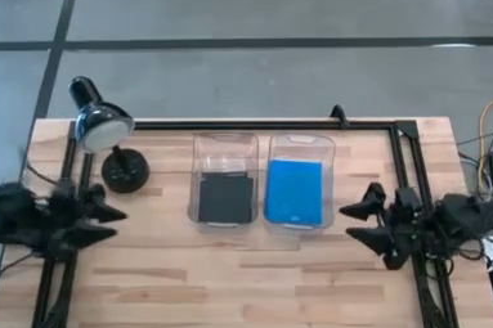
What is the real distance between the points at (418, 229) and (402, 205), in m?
0.079
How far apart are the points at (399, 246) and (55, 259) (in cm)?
60.7
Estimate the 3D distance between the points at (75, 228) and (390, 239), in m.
0.571
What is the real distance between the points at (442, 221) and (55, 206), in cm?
70.6
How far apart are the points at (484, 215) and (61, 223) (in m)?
0.815
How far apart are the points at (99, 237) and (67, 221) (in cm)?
6.9
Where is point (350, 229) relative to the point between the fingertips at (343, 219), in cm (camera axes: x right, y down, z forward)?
0.7, 1.7, -2.7
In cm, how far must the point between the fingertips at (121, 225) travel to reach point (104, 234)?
3.7
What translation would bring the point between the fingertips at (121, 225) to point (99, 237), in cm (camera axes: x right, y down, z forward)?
-3.5, 1.9, -2.2
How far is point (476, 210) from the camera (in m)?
0.722
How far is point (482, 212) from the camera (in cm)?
79.7
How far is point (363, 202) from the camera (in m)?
0.815
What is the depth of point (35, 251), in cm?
91.7
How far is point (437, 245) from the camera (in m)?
0.902
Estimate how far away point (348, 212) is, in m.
0.814
